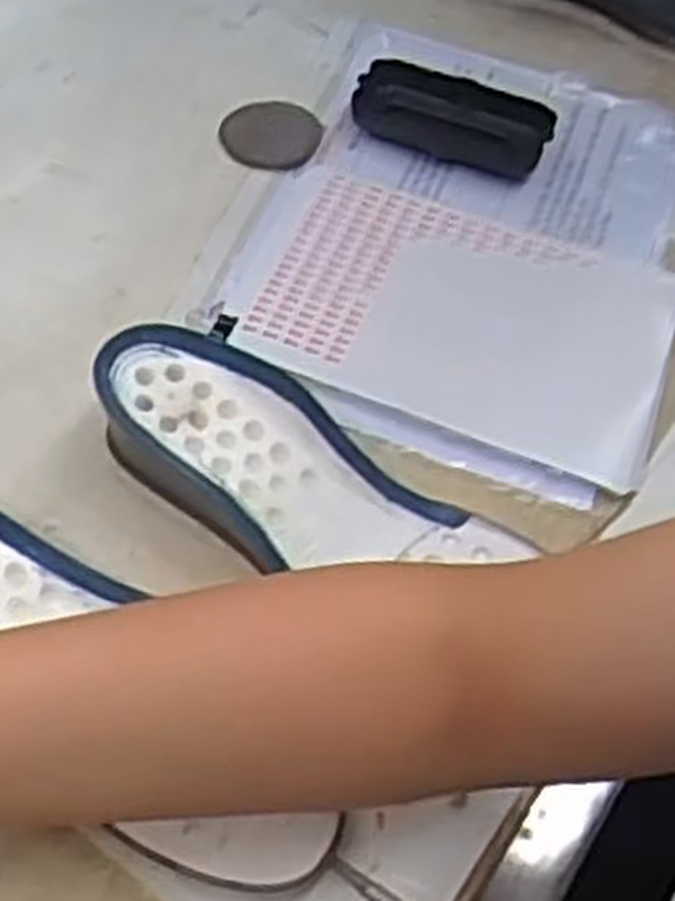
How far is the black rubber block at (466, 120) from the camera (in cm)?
71.1
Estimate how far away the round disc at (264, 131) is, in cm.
71.7
